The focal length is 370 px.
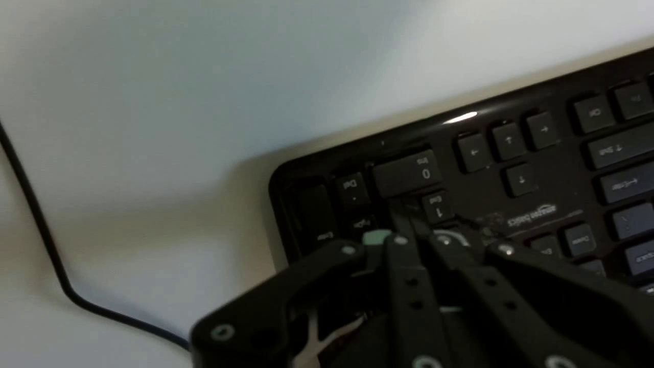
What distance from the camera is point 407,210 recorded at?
6.04 inches

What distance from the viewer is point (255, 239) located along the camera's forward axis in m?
0.195

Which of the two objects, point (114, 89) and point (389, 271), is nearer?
point (389, 271)

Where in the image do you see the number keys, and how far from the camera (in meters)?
(406,174), 0.184 meters

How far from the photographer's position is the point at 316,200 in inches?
7.12

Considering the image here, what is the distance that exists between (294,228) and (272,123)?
56 mm

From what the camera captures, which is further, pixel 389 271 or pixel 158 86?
pixel 158 86

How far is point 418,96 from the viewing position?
0.200 metres

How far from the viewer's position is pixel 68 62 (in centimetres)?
18.4

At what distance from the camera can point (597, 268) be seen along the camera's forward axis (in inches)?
7.42

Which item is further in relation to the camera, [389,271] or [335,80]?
[335,80]

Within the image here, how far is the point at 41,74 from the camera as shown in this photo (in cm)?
18.3

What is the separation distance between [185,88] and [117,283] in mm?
104

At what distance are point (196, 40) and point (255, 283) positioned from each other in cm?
12.7

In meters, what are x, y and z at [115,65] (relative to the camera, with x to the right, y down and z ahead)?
(-0.106, -0.059, 0.186)

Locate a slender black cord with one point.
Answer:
(84, 304)

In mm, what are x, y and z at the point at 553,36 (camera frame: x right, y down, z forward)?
(122, -82, 205)

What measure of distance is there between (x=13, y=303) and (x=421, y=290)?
0.204 meters

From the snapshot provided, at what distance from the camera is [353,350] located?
0.274ft
